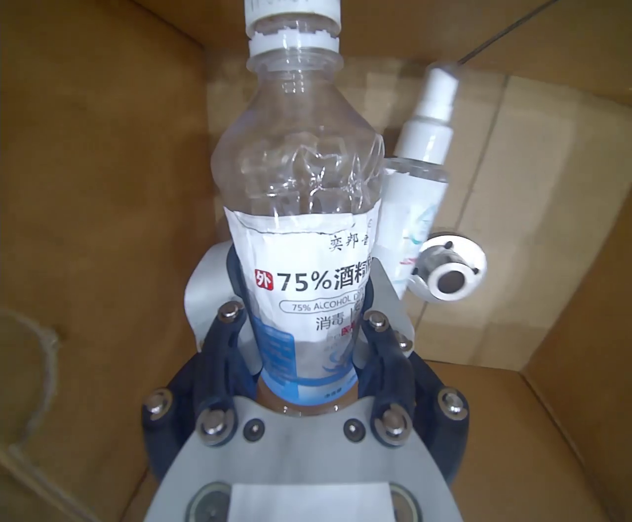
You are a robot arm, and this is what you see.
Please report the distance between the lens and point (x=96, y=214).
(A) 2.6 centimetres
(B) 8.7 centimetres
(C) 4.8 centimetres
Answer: B
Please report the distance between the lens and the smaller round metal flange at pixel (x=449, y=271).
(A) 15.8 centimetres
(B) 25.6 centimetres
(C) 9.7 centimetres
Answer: A
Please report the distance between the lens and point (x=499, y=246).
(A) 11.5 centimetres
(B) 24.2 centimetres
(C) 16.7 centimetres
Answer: C
